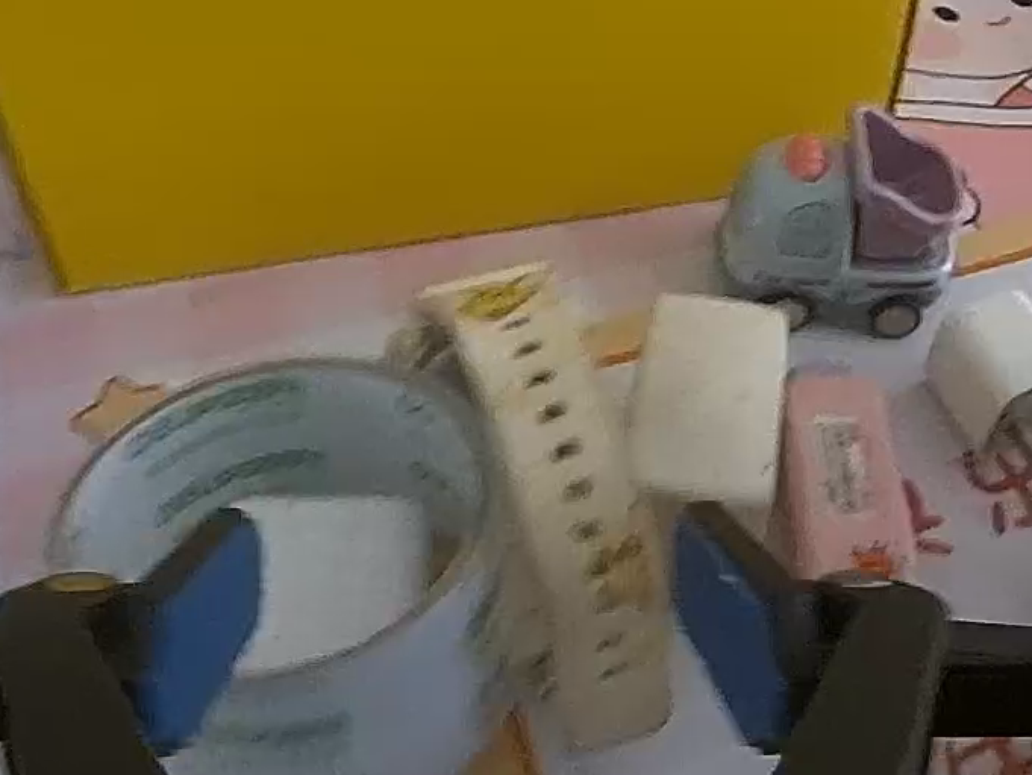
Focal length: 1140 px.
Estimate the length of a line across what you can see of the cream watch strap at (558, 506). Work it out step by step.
Actual size ≈ 8.9 cm
Edge pixels: (474, 278), (643, 736)
Apparent size = √((643 - 474)² + (736 - 278)²) = 488 px
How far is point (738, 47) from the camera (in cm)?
27.9
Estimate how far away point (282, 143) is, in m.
0.277
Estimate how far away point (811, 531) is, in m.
0.217
